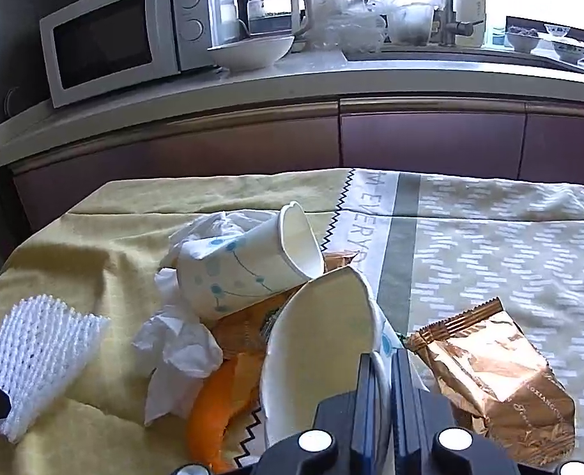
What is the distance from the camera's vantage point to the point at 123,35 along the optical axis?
2.450 ft

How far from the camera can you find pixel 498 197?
1.101 feet

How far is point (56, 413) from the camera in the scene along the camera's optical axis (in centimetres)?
20.6

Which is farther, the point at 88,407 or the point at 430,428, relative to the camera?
the point at 88,407

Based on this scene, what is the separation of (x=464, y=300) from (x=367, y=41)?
0.905 m

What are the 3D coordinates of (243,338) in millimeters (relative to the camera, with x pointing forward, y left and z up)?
(227, 30, -59)

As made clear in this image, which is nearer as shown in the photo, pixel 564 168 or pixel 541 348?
pixel 541 348

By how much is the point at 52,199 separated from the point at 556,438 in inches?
35.69

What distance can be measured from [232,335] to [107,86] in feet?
2.690

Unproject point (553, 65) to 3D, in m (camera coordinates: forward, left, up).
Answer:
(0.859, -0.704, 0.516)

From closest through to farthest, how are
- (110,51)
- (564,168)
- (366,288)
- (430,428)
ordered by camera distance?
(430,428), (366,288), (564,168), (110,51)

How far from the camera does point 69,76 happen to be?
0.805 metres

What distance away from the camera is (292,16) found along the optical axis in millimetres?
979

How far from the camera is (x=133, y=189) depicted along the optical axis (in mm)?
491

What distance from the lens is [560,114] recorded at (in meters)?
0.584

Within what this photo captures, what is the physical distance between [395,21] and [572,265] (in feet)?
3.150

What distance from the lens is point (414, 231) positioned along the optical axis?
32.0 centimetres

